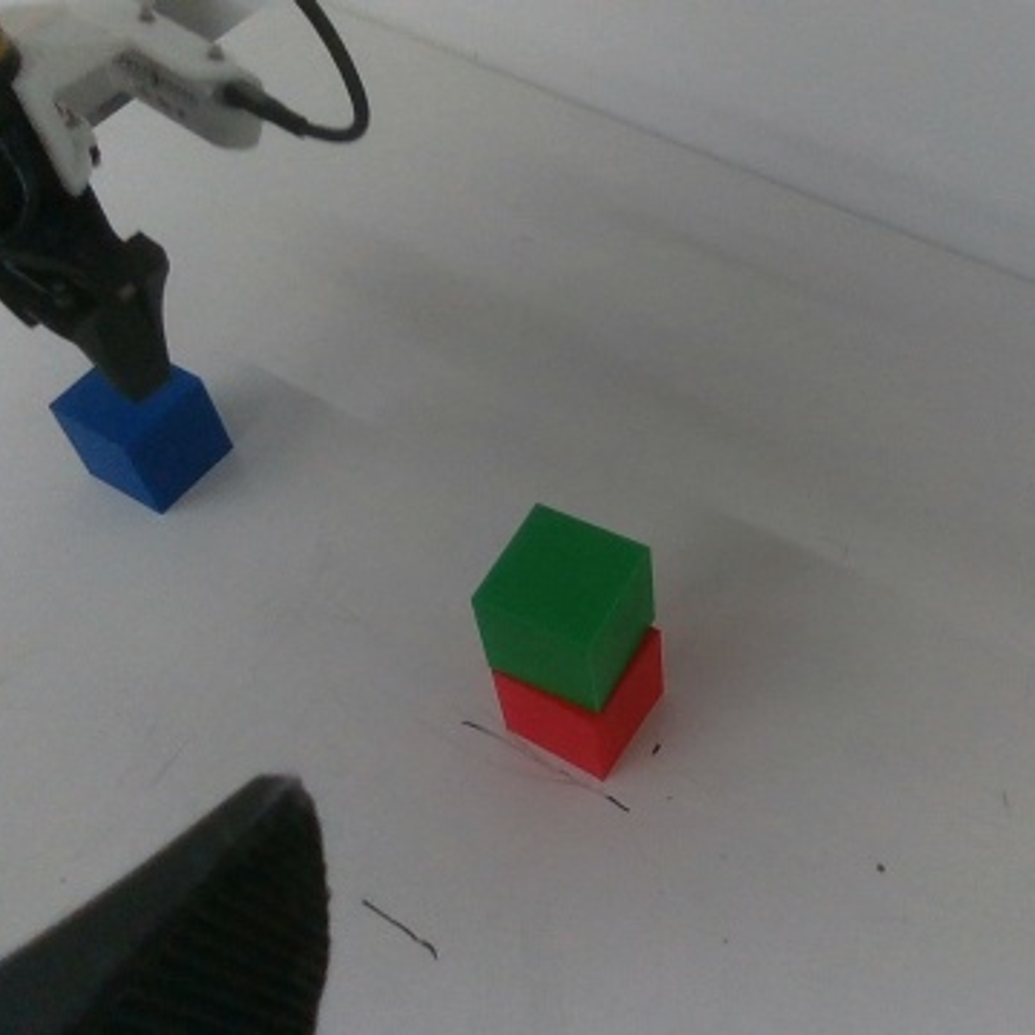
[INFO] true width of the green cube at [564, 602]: 2.5 inches.
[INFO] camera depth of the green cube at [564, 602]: 18.5 inches.
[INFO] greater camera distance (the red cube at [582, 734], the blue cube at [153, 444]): The blue cube.
